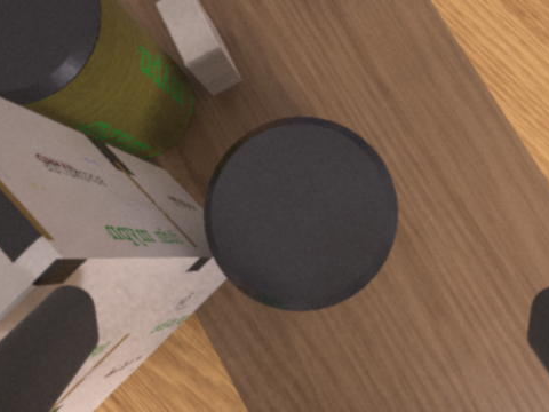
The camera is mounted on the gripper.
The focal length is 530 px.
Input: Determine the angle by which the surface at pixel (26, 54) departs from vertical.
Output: 90 deg
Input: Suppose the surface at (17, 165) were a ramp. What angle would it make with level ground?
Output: 90 deg
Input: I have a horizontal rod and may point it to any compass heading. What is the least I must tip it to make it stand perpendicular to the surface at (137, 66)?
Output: 0 deg
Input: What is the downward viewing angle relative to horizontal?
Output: 79 deg
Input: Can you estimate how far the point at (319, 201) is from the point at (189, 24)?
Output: 13.2 cm
